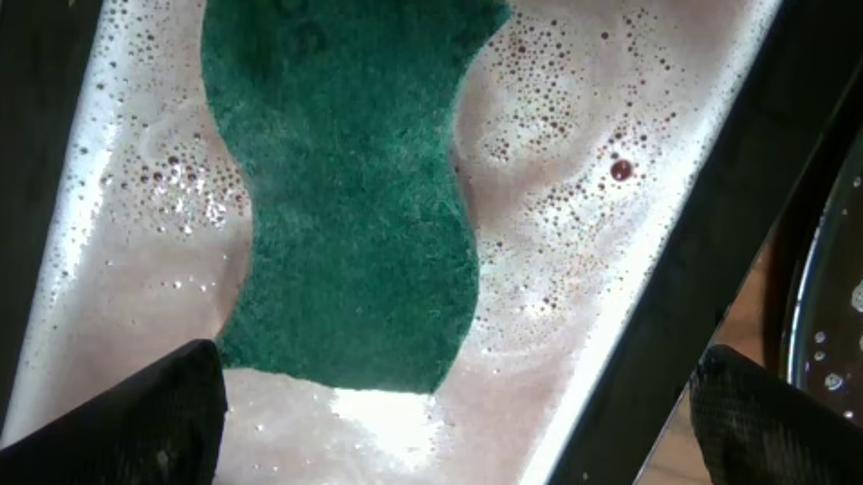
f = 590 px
* **EE-frame vertical error the green sponge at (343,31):** Up 1.6 inches
* **the green sponge ahead of fingertips along the gripper's axis:** 2.6 inches
* **L/R of the green sponge w.r.t. gripper:** Left
